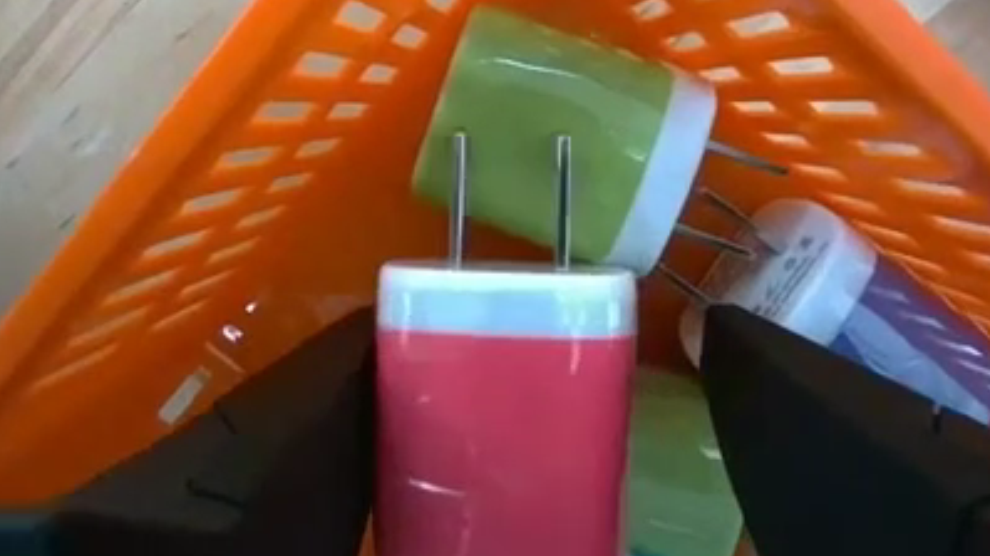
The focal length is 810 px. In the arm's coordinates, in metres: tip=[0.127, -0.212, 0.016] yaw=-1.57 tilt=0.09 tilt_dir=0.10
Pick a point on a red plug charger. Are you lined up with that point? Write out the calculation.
Red plug charger: at (502, 435)
Where the gripper would land: (553, 334)
Offset right in the image ≈ -0.007 m
Offset up in the image ≈ 0.000 m
Image right, in the arm's axes = (cos(yaw), sin(yaw)) = (cos(-1.57), sin(-1.57)) = (0.001, -1.000)
Image up, in the arm's axes = (-sin(yaw), cos(yaw)) = (1.000, 0.001)
Move = offset right × image right + offset up × image up = -0.007 × (0.001, -1.000) + 0.000 × (1.000, 0.001) = (0.000, 0.007) m
Target = tip + move = (0.127, -0.212) + (0.000, 0.007) = (0.127, -0.205) m
Distance to move = √(0.000² + 0.007²) = 0.007 m
Lined up (within 0.02 m)? 0.007 < 0.02, so yes
